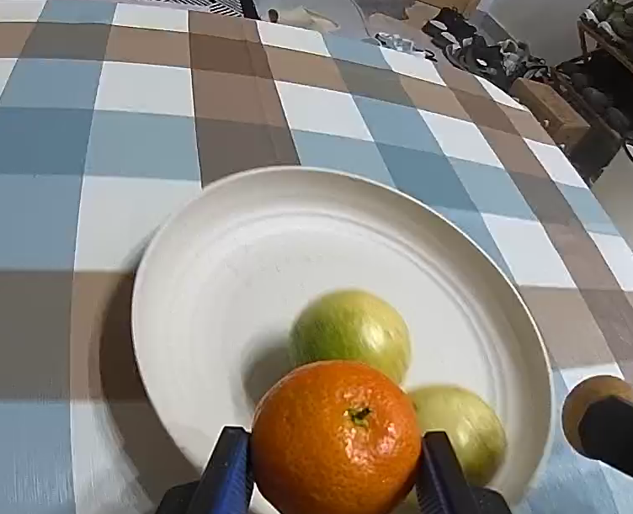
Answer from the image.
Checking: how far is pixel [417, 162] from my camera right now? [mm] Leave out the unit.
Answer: 434
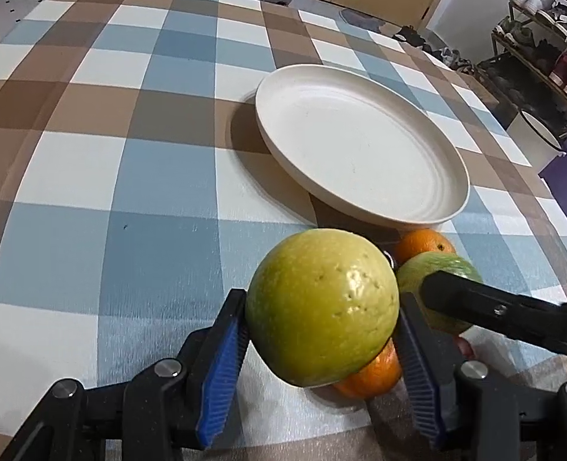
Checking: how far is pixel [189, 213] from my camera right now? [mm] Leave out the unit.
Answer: 247
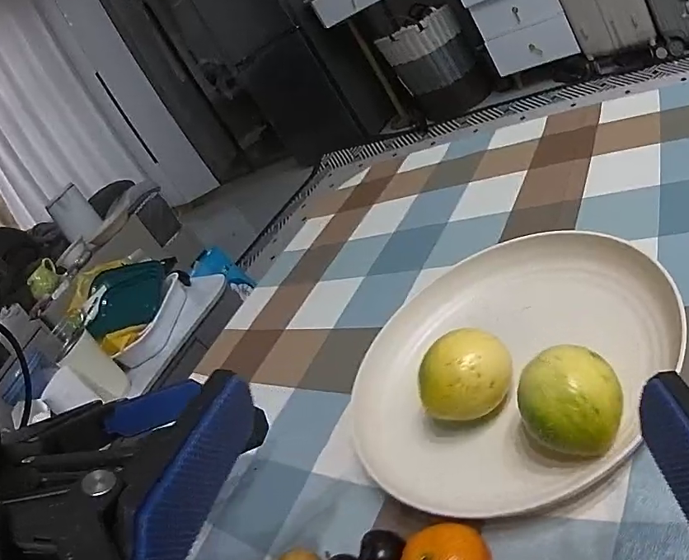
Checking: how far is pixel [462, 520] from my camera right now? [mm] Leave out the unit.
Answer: 244
